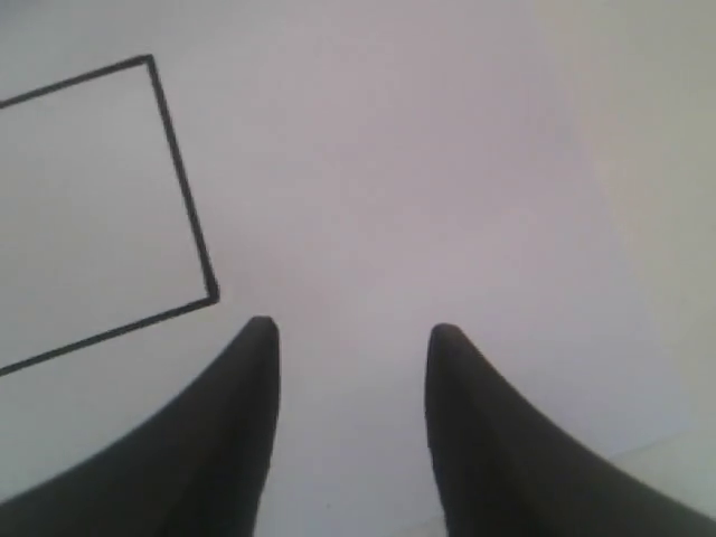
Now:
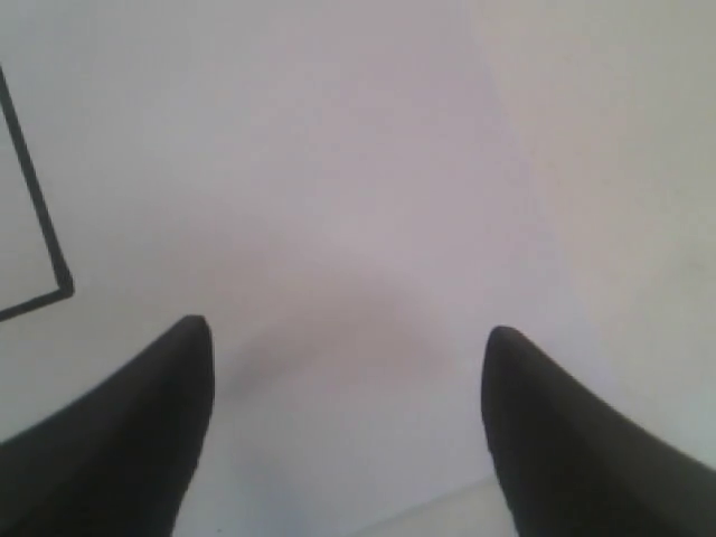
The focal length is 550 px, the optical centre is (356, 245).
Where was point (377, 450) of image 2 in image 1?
hidden
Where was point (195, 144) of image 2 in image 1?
[317, 187]
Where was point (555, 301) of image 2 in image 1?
[632, 329]
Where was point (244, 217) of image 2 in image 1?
[357, 248]
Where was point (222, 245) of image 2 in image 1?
[338, 271]
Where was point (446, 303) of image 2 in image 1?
[532, 327]
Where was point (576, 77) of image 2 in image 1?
[651, 130]
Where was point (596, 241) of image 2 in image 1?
[670, 276]
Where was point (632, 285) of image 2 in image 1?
[703, 317]
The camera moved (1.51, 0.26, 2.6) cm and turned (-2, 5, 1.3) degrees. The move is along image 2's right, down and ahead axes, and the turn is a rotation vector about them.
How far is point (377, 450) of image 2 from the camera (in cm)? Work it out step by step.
In image 1: hidden, so can't triangulate
Estimated depth ≈ 14.0 cm
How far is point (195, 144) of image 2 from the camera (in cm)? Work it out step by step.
In image 1: (317, 187)
Lens distortion: small
Without the rotation = (317, 187) rotated by (2, -5, -1.3) degrees = (267, 168)
Shift in x = 267 − 195 = 72 px
Pixels from centre = 267 − 356 = -89 px
Depth = (focal length × move right − pixels from centre × move ahead) ÷ shift = (550 × 1.51 − (-89) × 2.6) ÷ 72 = (830.5 − (-231.4)) ÷ 72 = 1061.9 ÷ 72 = 14.7 cm
